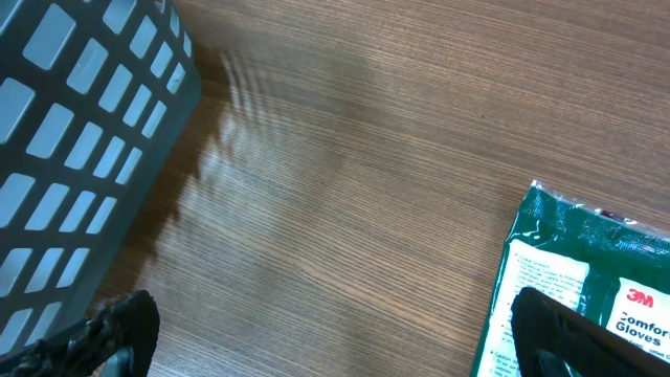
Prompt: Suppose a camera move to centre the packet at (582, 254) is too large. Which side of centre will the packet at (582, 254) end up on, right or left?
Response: left

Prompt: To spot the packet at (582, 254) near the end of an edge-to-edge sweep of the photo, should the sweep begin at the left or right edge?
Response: left

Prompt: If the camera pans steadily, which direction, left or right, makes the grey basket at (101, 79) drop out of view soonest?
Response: right

